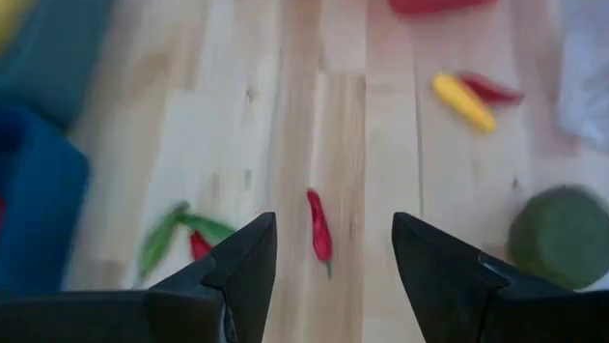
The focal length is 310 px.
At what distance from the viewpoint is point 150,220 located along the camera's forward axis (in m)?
0.244

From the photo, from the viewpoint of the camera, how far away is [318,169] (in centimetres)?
25.5

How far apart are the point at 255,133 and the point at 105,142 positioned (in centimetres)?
12.8

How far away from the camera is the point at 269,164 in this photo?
0.257 metres

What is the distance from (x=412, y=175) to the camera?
0.830 feet

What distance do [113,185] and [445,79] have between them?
11.43 inches

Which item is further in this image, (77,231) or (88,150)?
(88,150)

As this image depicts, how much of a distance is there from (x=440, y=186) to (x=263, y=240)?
0.669 feet

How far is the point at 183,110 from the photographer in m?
0.274

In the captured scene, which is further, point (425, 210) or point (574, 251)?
point (425, 210)

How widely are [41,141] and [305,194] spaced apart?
0.593 feet

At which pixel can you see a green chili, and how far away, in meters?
(160,239), 0.234 meters

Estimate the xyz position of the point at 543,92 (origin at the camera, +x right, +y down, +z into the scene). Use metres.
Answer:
(0.213, -0.070, 0.275)

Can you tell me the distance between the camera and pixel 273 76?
283mm

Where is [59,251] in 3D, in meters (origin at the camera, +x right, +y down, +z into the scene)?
(-0.176, 0.058, 0.222)

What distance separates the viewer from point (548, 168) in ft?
0.830

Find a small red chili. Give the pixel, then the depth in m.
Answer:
(318, 227), 0.231 m

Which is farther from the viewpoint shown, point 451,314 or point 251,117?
point 251,117

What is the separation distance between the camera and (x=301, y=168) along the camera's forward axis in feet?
0.839
